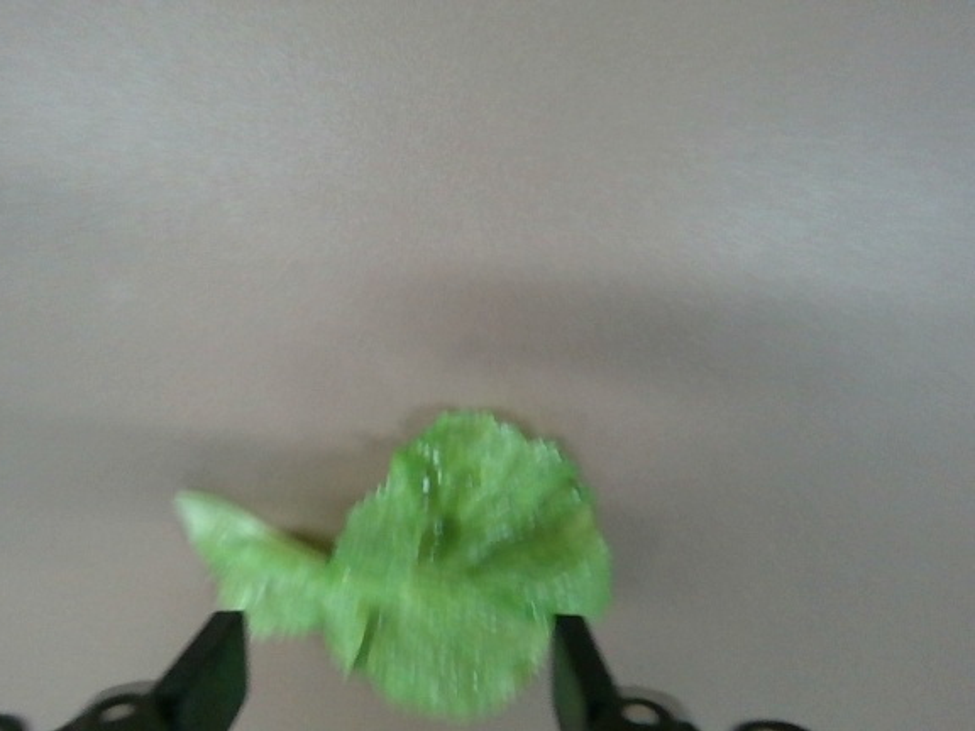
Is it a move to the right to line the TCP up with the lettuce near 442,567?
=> Yes
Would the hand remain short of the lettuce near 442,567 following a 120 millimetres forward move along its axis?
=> No
